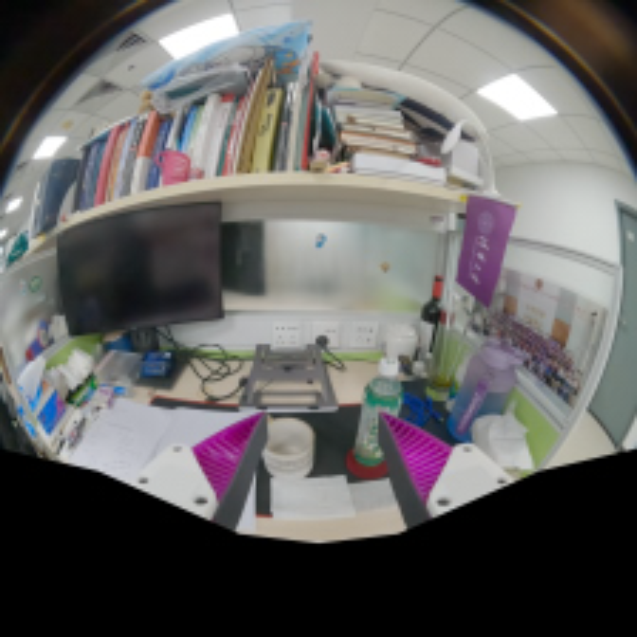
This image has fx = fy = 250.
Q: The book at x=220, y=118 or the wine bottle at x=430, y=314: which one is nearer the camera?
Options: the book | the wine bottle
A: the book
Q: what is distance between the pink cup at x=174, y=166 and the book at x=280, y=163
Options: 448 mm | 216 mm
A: 216 mm
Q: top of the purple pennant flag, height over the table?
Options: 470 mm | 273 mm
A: 470 mm
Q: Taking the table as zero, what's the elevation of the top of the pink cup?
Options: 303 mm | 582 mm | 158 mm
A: 582 mm
